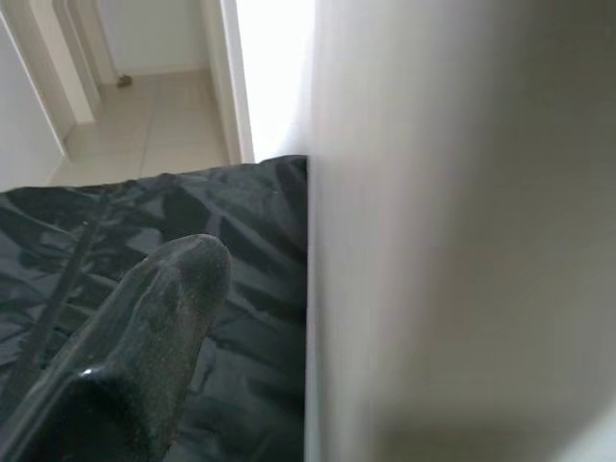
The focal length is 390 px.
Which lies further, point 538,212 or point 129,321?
point 538,212

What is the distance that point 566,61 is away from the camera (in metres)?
0.077

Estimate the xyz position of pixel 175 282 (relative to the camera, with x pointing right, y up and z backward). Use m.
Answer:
(-0.025, -0.010, -0.073)

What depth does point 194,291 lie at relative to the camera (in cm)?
7.8

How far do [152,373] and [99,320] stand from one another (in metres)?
0.012

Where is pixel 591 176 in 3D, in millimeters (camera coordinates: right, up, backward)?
(58, 11, -80)

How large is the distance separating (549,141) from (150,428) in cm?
9.2

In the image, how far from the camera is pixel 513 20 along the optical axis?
0.081 metres

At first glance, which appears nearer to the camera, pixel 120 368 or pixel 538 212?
pixel 120 368

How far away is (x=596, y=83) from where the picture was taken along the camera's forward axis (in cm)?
7.6

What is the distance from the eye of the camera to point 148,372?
6.2 centimetres

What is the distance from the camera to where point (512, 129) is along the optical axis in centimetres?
8.5

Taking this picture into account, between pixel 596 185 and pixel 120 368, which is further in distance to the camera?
pixel 596 185

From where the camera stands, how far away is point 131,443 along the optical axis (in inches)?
2.37

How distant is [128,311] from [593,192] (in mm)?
93

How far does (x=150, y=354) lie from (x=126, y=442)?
13 millimetres

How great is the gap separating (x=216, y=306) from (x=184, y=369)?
2.0 cm

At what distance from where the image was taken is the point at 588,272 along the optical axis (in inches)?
3.50

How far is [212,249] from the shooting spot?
0.091m

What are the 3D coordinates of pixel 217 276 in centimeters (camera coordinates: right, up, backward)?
(-2.1, -1.1, -8.9)
